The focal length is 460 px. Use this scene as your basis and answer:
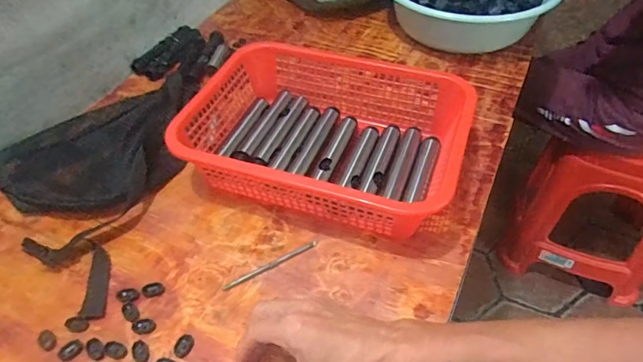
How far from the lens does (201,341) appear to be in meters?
0.46

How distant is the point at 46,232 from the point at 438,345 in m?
0.47

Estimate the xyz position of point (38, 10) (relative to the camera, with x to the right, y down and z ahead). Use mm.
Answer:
(-369, -223, 601)

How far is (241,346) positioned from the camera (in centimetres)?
42.6

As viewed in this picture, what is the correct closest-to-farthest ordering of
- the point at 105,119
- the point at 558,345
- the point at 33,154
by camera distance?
the point at 558,345 → the point at 33,154 → the point at 105,119

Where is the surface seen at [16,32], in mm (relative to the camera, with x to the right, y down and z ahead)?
(-389, -190, 587)

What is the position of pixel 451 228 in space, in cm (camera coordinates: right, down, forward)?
(15.4, 5.6, 54.5)

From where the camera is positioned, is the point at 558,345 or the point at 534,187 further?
the point at 534,187

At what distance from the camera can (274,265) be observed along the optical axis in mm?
519

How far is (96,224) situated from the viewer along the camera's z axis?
0.56 metres

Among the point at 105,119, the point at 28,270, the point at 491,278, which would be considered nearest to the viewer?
the point at 28,270

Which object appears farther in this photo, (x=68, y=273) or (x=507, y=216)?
(x=507, y=216)

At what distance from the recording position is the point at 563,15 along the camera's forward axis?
3.128 feet

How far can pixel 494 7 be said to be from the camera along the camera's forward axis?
29.22 inches

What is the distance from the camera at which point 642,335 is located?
0.36m

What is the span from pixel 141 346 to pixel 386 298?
0.828 feet

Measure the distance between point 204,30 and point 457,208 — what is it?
0.58 meters

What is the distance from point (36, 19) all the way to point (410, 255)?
565 millimetres

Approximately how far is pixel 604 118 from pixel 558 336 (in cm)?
64.2

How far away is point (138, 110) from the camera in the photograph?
26.07 inches

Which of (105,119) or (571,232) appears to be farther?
(571,232)

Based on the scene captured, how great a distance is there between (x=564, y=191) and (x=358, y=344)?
0.85 metres

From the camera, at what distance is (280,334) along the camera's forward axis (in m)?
0.40
